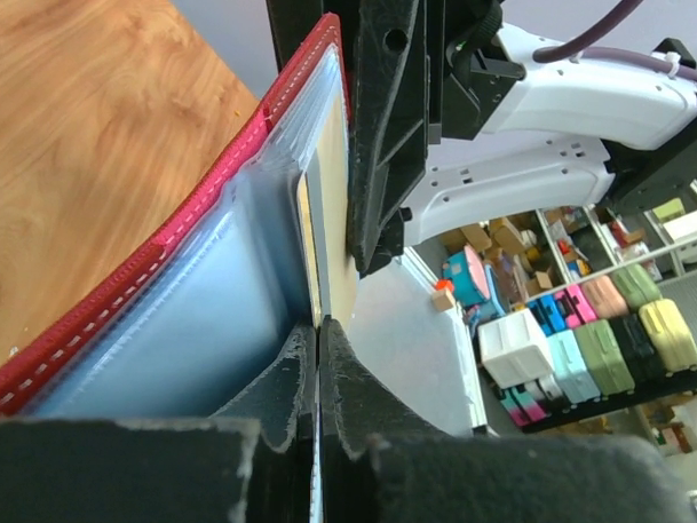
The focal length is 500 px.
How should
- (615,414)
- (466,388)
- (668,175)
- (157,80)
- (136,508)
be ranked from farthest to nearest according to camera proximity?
(615,414), (466,388), (157,80), (668,175), (136,508)

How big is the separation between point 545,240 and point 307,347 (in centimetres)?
477.6

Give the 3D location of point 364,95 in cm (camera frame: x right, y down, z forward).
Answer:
(0.5, -5.9, 17.6)

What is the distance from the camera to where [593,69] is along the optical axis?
0.36m

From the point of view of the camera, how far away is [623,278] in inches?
165.10

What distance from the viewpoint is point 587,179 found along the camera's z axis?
45.1 cm

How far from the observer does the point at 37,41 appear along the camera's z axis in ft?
1.24

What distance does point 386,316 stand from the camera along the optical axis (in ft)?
2.34

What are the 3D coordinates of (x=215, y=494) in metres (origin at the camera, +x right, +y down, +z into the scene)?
(-0.008, 0.015, 0.031)

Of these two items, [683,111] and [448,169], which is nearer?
[683,111]

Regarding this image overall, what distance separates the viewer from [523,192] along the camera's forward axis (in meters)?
0.46

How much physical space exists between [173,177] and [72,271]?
0.511 ft

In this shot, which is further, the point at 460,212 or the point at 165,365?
the point at 460,212

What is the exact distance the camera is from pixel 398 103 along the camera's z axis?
20.4 cm

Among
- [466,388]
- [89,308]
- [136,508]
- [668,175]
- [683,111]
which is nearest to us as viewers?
[136,508]

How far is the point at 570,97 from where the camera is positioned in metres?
0.35

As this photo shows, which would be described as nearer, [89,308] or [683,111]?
[89,308]

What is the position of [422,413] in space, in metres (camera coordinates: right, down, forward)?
(0.101, 0.210, 0.683)

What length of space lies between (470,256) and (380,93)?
396.4cm

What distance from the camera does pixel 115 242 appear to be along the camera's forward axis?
1.179ft

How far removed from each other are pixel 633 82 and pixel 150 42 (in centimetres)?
45.1

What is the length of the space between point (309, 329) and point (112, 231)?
291mm

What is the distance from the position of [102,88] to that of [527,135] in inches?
15.21
